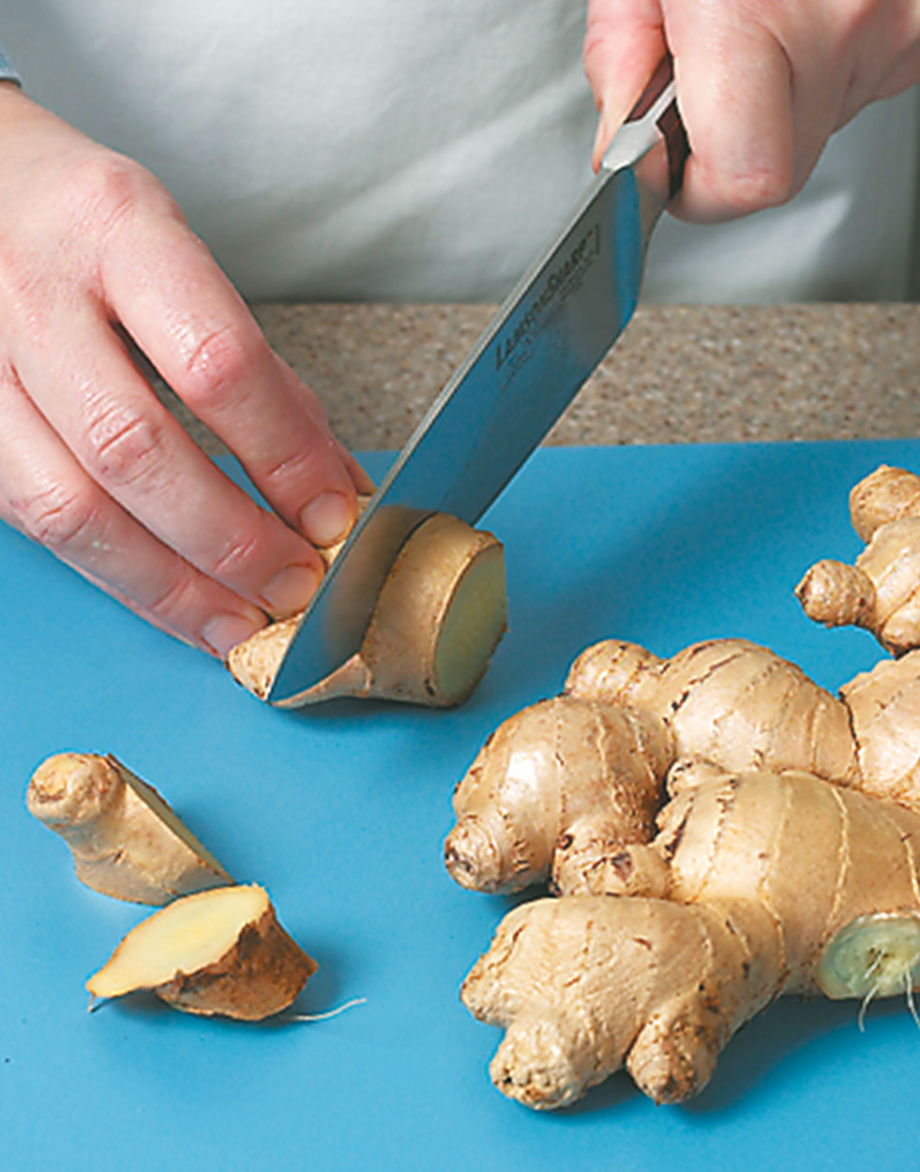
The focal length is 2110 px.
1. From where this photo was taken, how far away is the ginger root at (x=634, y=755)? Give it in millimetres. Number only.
471
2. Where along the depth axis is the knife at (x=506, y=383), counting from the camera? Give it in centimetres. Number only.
52.0
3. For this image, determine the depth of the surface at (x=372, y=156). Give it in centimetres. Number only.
70.9
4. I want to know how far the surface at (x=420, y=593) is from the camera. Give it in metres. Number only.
0.511
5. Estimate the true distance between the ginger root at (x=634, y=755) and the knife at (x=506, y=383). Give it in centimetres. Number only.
10.4
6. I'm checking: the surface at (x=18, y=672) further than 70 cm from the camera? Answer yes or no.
no
